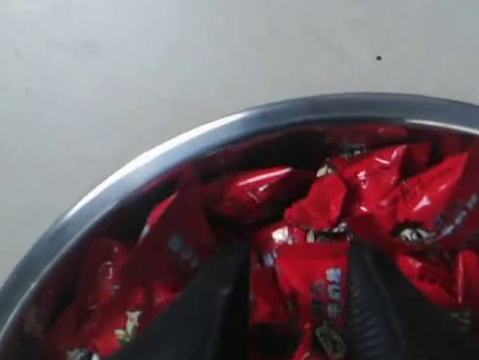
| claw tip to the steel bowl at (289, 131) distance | 0.04m. |
